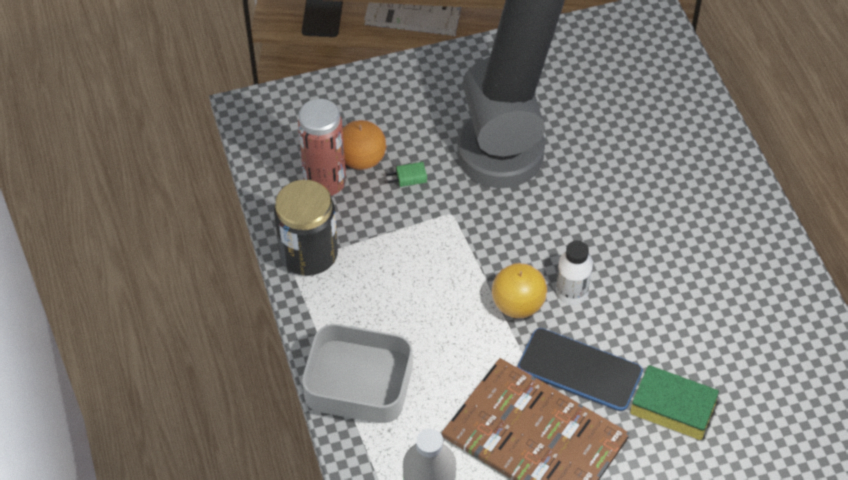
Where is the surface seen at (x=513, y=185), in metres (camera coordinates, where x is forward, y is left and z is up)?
(2.253, -0.127, 0.077)

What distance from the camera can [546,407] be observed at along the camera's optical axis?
6.687ft

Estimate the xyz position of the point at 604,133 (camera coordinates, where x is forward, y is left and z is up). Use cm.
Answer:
(231.7, -26.3, 15.5)

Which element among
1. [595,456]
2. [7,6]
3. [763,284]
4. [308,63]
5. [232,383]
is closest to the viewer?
[595,456]

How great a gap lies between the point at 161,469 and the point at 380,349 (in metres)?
0.97

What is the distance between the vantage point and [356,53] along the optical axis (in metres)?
3.33

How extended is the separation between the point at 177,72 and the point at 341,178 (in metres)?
1.35

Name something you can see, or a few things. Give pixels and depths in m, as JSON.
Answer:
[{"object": "book", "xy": [533, 429], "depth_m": 2.020}, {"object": "jar", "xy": [306, 227], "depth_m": 2.080}]

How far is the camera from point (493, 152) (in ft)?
7.22

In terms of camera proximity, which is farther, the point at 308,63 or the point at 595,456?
the point at 308,63

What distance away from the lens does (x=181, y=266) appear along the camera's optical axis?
318.7 centimetres

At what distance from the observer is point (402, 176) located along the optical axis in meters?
2.25

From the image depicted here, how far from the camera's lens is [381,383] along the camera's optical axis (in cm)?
207.0

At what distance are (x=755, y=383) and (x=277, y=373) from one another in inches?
47.41

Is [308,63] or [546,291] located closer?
[546,291]

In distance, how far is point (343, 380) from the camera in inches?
81.60

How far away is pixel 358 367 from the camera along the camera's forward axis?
2084mm

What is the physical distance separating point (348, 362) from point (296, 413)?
928mm
